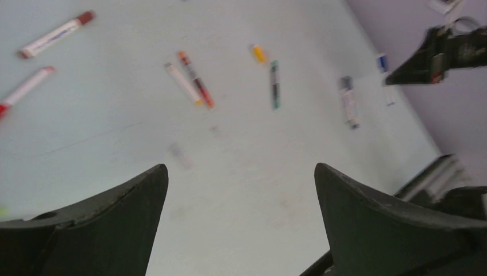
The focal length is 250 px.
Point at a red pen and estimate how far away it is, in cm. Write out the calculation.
Pixel: (185, 60)
Opposite edges: (180, 52), (212, 107)
Size in the image = √((212 − 180)² + (107 − 52)²) = 64 px
Actual size ≈ 11.5 cm
Distance from the camera = focal length × actual size ÷ size in the image = 250 × 11.5 ÷ 64 = 44.9 cm
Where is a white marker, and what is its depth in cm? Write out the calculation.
Pixel: (47, 40)
Opposite edges: (21, 56), (95, 13)
Size in the image = √((95 − 21)² + (56 − 13)²) = 86 px
Actual size ≈ 12.3 cm
Distance from the camera = focal length × actual size ÷ size in the image = 250 × 12.3 ÷ 86 = 35.8 cm
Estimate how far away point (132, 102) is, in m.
0.368
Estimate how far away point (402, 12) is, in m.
0.701
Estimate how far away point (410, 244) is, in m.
0.063
